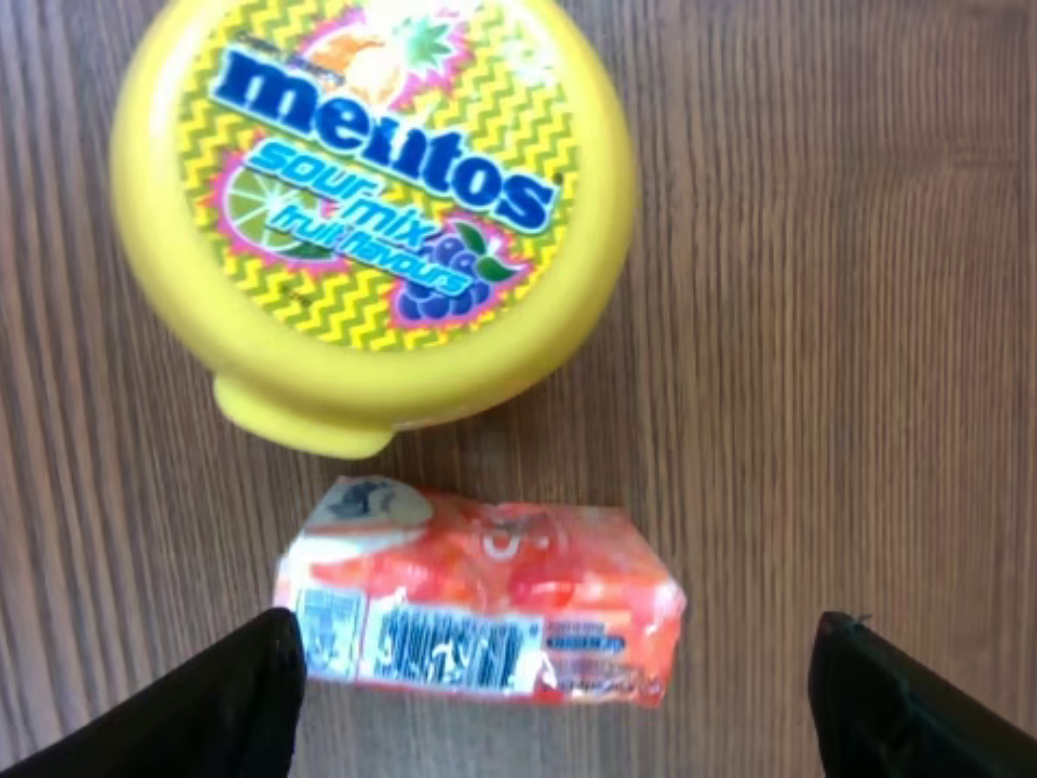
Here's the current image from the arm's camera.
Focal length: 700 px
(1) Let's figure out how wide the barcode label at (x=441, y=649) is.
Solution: About 0.6 inches across.
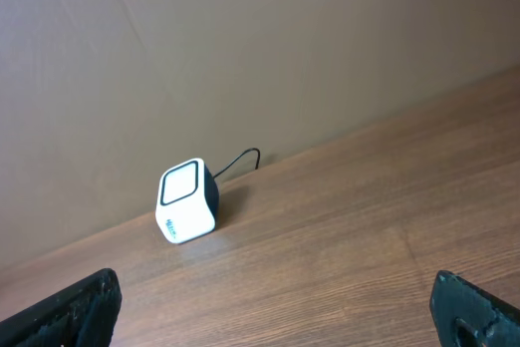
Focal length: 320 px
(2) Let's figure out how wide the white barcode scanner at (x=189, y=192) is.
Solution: About 4.2 inches across.
